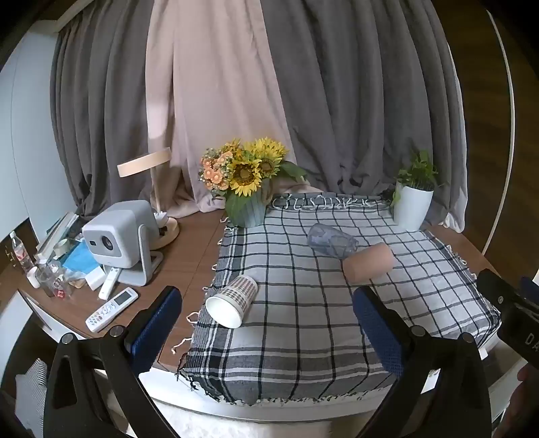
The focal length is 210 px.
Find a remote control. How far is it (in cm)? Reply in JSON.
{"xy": [109, 311], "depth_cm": 34.5}
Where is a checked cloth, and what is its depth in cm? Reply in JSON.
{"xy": [300, 344], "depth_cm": 31.4}
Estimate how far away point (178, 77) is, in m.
0.52
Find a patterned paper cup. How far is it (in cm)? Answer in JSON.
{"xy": [229, 305], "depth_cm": 32.4}
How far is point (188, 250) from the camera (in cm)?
58.5
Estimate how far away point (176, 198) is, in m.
0.81
